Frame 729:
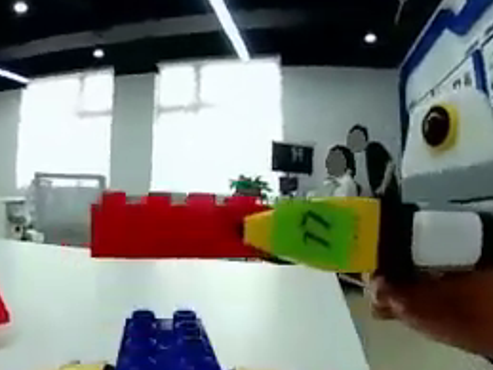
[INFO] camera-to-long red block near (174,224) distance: 0.13 metres
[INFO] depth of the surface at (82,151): 4.85 metres
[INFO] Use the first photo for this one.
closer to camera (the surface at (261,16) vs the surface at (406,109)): The surface at (261,16)
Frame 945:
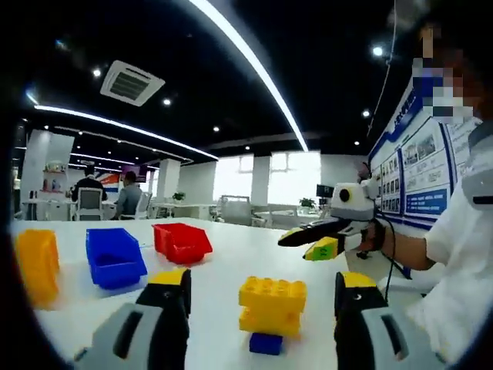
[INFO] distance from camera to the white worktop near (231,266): 0.37 metres
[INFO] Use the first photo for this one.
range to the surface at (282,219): 0.13 metres
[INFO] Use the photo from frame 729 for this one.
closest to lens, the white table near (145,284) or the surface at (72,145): The white table near (145,284)
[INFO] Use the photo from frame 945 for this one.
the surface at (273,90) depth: 2.02 metres
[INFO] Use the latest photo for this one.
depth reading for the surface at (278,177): 5.01 metres
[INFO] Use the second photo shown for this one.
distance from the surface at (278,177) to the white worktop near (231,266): 4.76 metres
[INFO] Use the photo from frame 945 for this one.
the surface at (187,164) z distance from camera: 5.96 metres
